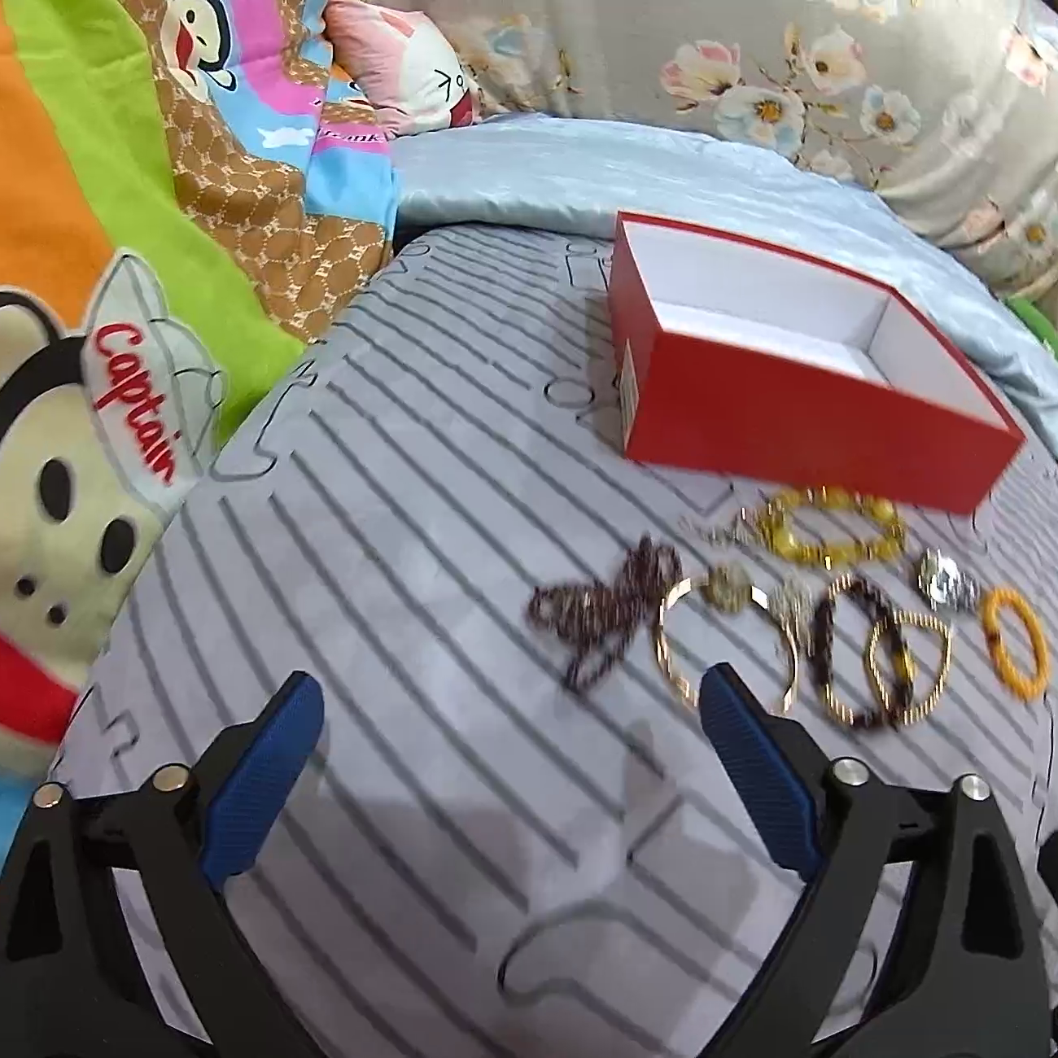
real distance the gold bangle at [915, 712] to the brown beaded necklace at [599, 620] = 147 millimetres
